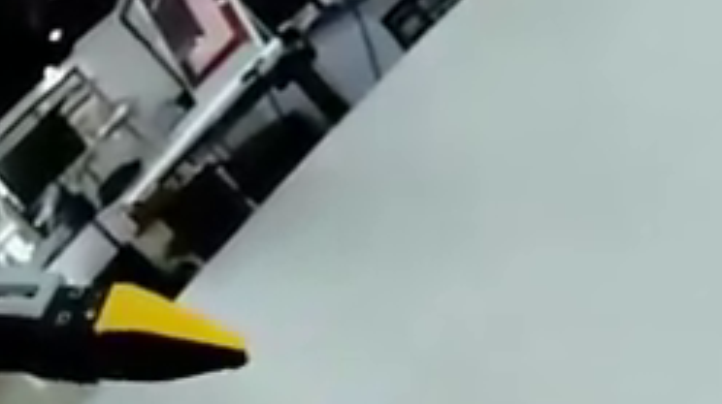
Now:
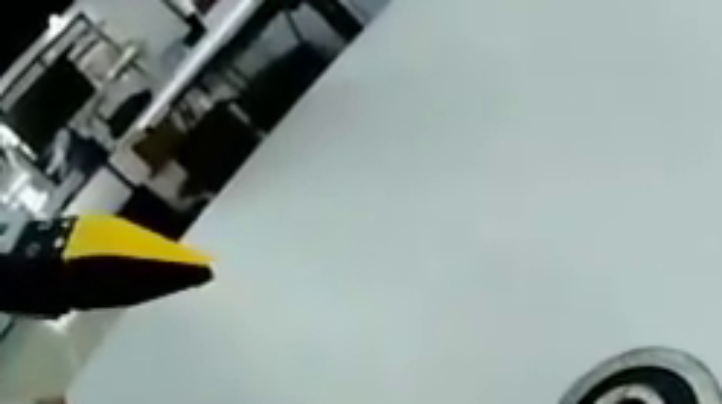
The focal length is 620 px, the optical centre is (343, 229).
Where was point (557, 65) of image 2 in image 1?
[515, 173]
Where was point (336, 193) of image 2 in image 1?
[309, 282]
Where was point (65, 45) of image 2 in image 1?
[58, 98]
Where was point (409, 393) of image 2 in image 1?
out of view
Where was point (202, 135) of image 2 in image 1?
[189, 197]
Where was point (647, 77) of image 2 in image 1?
[591, 192]
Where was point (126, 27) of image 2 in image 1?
[119, 84]
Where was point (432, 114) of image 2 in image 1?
[400, 212]
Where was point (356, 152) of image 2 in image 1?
[330, 242]
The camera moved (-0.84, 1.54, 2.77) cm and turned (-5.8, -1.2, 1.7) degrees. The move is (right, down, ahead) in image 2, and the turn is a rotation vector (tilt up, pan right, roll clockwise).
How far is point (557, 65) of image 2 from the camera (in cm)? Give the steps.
In image 1: (515, 173)
Lens distortion: too large to triangulate
Estimated depth ≈ 27.8 cm
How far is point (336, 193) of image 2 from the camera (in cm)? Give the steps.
In image 1: (309, 282)
Lens distortion: small
Corrected for the turn = (309, 282) rotated by (5.8, 1.2, -1.7) degrees = (323, 220)
Disparity in y = 220 - 193 = 27 px
Pixels from centre = 220 - 229 = -9 px
Depth = (focal length · move down - pixels from centre · move ahead) / disparity = (620 · 1.54 - (-9) · 2.77) / 27 = (954.8 - (-24.93)) / 27 = 979.73 / 27 = 36.3 cm
